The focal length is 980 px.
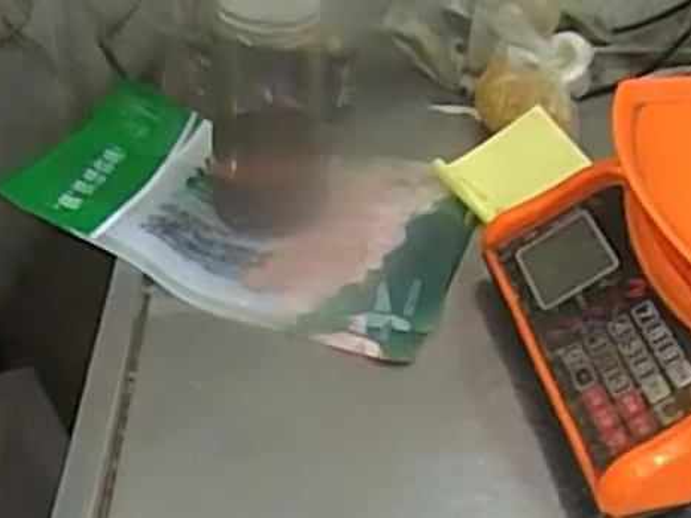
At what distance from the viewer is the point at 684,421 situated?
0.49 m

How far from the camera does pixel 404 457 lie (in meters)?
0.55

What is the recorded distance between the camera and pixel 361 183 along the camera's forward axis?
0.77m

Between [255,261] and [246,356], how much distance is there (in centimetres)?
8.9

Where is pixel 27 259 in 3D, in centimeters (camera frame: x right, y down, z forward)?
(-36.0, 0.1, 112.7)

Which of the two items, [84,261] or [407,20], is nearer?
[407,20]

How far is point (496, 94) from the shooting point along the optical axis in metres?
0.81

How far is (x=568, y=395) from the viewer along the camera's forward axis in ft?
1.82

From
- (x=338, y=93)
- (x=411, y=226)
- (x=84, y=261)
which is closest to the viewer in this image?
(x=411, y=226)

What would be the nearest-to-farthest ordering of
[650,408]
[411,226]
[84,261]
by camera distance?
[650,408] < [411,226] < [84,261]

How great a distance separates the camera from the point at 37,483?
3.346 feet

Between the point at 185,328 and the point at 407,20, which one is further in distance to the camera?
the point at 407,20

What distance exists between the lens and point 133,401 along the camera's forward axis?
1.973 ft

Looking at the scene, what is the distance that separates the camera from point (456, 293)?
2.194 feet

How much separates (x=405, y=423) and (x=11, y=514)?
1.833ft

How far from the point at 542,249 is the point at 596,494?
18.1 centimetres

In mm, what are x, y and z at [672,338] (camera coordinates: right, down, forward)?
(180, 44, 537)

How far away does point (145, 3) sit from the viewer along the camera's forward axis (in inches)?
36.73

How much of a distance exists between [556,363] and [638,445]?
0.09 metres

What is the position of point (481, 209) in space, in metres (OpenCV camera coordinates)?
(0.105, -0.038, 0.756)

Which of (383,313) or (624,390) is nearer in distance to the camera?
(624,390)

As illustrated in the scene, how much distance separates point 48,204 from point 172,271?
0.10 meters

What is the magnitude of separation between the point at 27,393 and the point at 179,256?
1.657 ft
